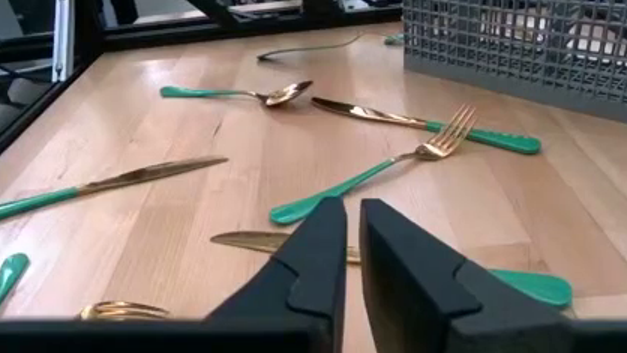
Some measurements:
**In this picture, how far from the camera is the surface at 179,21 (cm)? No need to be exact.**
It's 76 centimeters away.

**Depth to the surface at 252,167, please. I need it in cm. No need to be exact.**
42 centimeters.

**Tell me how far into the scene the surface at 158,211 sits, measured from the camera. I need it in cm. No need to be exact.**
Its depth is about 38 centimeters.

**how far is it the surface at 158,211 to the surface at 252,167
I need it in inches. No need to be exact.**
Around 3 inches, point to point.

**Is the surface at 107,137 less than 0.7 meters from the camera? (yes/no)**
yes

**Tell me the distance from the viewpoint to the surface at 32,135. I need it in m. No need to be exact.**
That's 0.52 meters.

